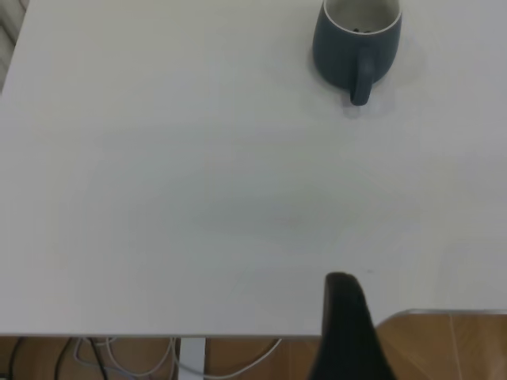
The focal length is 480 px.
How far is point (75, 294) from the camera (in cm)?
47.5
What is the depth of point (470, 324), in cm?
124.6
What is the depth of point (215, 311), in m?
0.46
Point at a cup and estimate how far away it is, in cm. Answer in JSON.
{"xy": [356, 37], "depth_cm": 48.9}
